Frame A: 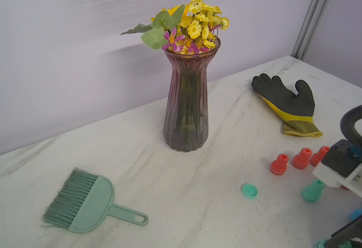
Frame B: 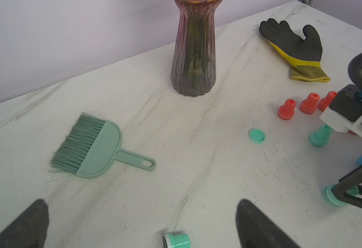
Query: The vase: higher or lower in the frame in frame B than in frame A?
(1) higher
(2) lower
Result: 1
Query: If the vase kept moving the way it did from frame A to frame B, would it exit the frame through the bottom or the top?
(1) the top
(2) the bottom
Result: 1
